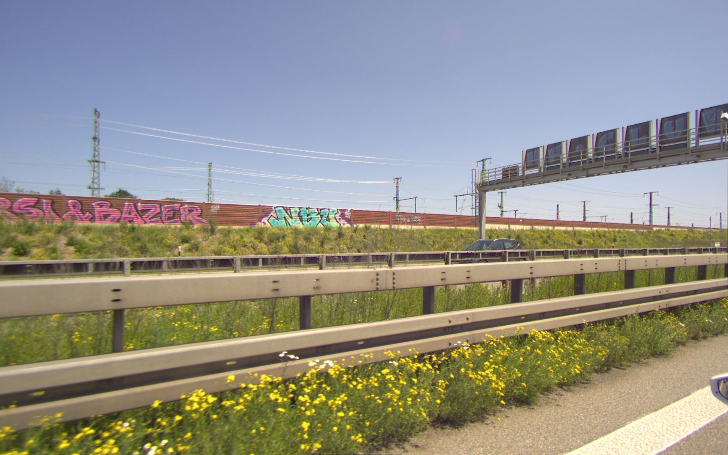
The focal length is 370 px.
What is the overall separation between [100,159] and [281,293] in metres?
44.3

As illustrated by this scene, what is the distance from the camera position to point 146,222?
31644 mm

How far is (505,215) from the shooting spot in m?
53.2

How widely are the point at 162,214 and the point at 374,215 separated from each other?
69.7ft

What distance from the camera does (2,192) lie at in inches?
1074

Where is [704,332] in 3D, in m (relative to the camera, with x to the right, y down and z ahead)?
(4.96, 1.44, 5.48)

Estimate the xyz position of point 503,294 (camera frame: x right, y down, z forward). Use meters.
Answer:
(1.62, 0.73, 4.41)

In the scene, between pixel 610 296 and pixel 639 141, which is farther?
pixel 639 141

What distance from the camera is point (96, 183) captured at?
3771 centimetres

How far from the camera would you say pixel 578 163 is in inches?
1023

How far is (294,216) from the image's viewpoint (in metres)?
38.1

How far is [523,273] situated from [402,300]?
1710 millimetres

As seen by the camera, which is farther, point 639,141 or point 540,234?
point 540,234

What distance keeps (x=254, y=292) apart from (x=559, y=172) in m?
29.2

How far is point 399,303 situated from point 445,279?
1.69 m

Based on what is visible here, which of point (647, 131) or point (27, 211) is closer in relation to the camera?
point (647, 131)

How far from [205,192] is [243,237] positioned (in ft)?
125

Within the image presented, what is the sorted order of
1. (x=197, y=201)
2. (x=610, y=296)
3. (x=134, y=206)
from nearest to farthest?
(x=610, y=296) < (x=134, y=206) < (x=197, y=201)

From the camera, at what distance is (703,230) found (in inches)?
2976

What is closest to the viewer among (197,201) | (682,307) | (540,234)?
(682,307)

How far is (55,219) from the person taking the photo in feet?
92.1

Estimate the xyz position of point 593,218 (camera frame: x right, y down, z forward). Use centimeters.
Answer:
(3877, -195, 6371)

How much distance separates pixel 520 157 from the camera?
31120 mm
